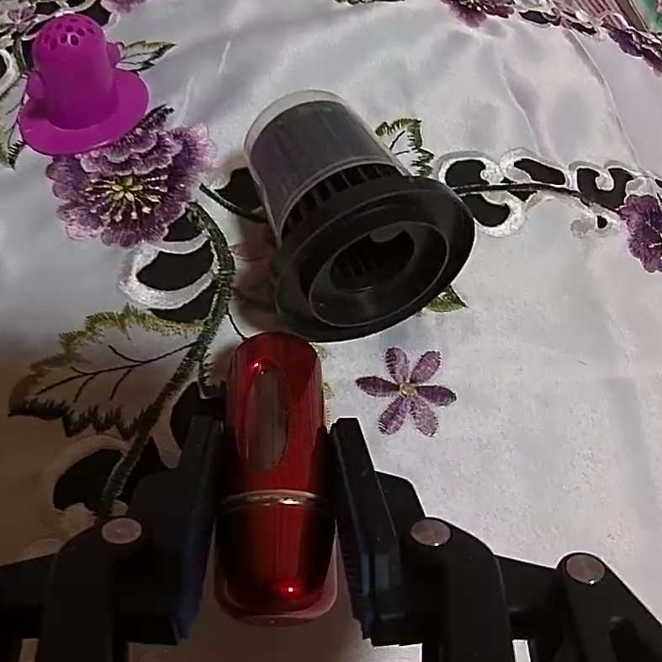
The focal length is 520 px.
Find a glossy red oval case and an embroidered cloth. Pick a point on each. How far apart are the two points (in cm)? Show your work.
Glossy red oval case: pixel (272, 467), depth ~ 10.4 cm
Embroidered cloth: pixel (571, 383), depth ~ 15.2 cm
Offset across the image ~ 10.1 cm
Depth offset = 15.2 - 10.4 = 4.8 cm
Straight-line distance = sqrt(offset across the image**2 + depth offset**2) = sqrt(10.1**2 + 4.8**2) = 11.2 cm
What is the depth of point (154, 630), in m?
0.065
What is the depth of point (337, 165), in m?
0.133
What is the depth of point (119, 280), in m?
0.162
